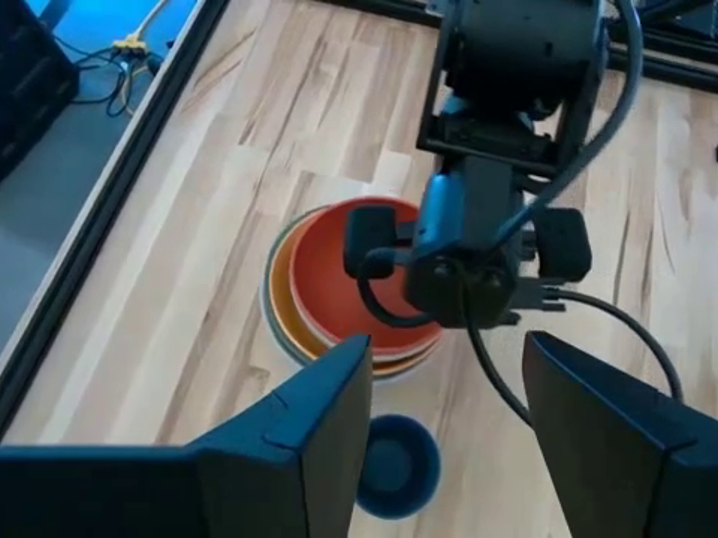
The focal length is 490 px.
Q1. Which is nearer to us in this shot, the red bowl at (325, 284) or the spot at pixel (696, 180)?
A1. red bowl at (325, 284)

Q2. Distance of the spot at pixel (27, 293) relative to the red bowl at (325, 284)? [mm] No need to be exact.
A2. 1260

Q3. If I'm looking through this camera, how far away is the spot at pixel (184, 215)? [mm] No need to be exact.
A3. 578

